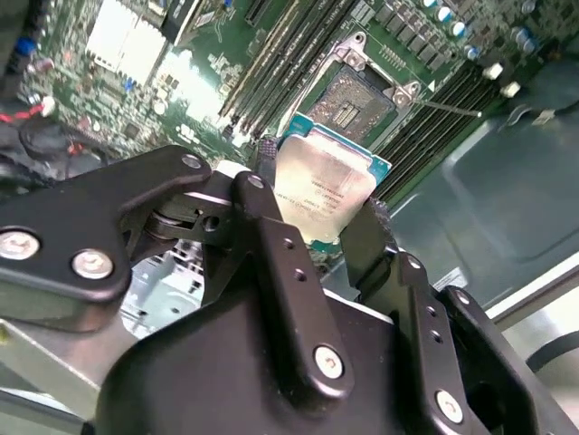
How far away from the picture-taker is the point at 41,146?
0.291 m

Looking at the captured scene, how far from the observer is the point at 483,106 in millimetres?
271

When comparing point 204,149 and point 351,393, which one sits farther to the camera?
point 204,149

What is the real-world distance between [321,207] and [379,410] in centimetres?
9.3

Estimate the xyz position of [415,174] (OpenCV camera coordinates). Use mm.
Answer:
(108, -35, 304)

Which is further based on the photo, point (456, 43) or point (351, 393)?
point (456, 43)

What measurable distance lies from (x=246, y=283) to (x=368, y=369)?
0.032 m

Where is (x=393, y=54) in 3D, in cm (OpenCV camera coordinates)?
(7.5, -11.5, 25.5)

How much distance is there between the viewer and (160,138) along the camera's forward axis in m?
0.295

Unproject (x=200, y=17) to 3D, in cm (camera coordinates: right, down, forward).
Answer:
(-4.6, -10.4, 18.7)

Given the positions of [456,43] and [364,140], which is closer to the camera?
[456,43]

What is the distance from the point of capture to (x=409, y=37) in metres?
0.247

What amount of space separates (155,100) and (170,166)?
0.207 meters

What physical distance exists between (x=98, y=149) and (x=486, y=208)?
0.301m

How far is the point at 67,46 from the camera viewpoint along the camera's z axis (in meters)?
0.257

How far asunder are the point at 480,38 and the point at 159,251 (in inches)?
10.32

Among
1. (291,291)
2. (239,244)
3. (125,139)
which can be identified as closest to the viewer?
(291,291)

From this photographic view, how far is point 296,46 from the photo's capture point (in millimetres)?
253

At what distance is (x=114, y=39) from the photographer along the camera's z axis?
245mm

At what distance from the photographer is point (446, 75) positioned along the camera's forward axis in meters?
0.262

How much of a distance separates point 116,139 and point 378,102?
0.701 feet

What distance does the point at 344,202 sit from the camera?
0.149 m

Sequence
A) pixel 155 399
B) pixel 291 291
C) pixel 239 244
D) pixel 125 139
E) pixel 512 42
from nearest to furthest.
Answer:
pixel 155 399 → pixel 291 291 → pixel 239 244 → pixel 512 42 → pixel 125 139
